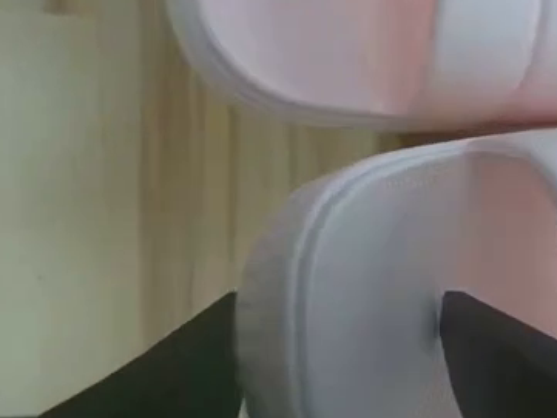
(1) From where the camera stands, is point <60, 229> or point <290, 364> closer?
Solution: Point <290, 364>.
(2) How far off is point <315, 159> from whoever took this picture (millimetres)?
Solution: 303 mm.
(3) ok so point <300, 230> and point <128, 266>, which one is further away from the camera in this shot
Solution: Point <128, 266>.
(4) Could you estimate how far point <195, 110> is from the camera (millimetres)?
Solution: 276 mm.
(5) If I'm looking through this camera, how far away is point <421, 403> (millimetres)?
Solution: 104 mm.
